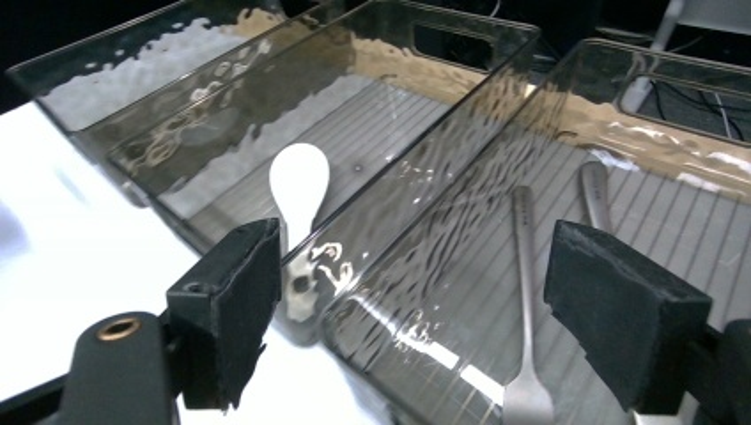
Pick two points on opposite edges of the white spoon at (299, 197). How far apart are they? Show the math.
Actual span ≈ 3.5 cm
Endpoints: (275, 197), (323, 197)
Span in the image = 323 - 275 = 48 px
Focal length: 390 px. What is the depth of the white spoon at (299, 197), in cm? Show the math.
Depth = focal length · actual span / span in the image = 390 · 3.5 / 48 = 28.4 cm
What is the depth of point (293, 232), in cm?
25.3
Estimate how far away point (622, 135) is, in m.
0.28
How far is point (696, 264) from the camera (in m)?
0.22
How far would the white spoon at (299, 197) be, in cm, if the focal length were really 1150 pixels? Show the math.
Depth = focal length · actual span / span in the image = 1150 · 3.5 / 48 = 83.9 cm
